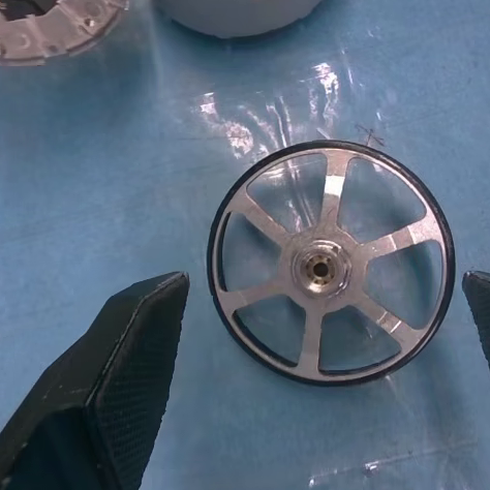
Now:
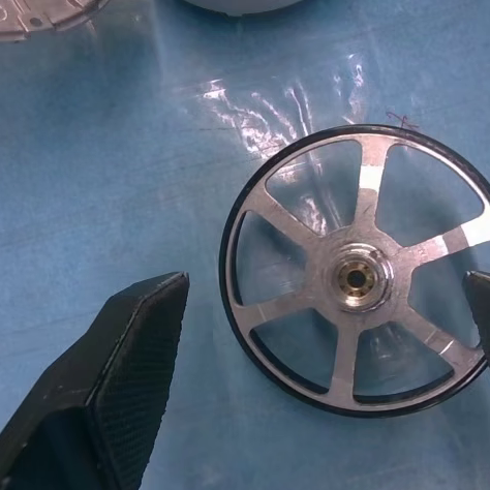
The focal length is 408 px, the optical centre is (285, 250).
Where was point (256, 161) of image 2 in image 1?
[242, 167]
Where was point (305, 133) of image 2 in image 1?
[284, 144]
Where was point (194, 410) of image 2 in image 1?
[185, 382]
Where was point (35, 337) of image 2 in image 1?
[46, 318]
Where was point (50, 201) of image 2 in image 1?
[59, 199]
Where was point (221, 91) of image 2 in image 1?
[211, 104]
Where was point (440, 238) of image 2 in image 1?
[390, 236]
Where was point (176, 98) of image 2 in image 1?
[171, 110]
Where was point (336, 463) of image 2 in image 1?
[305, 427]
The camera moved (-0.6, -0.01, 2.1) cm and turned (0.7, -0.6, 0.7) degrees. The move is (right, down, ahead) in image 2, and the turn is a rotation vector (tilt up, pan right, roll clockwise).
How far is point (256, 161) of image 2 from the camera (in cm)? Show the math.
Match in image 1: (242, 167)
Lens distortion: small
With the camera's turn undone = (242, 167) rotated by (-0.7, 0.6, -0.7) degrees = (245, 173)
Parallax in y = 173 - 161 = 12 px
Pixels from centre = 173 - 250 = -77 px
Depth = (focal length * move down - pixels from centre * move ahead) / parallax = (408 * (-0.01) - (-77) * 2.1) / 12 = (-4.08 - (-161.7)) / 12 = 157.62 / 12 = 13.1 cm
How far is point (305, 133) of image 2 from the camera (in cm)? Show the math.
Match in image 1: (284, 144)
Lens distortion: small
With the camera's turn undone = (284, 144) rotated by (-0.7, 0.6, -0.7) degrees = (287, 149)
Parallax in x = 287 - 305 = -18 px
Pixels from centre = 287 - 285 = 2 px
Depth = (focal length * move right - pixels from centre * move ahead) / parallax = (408 * (-0.6) - 2 * 2.1) / (-18) = (-244.8 - 4.2) / (-18) = -249 / (-18) = 13.8 cm
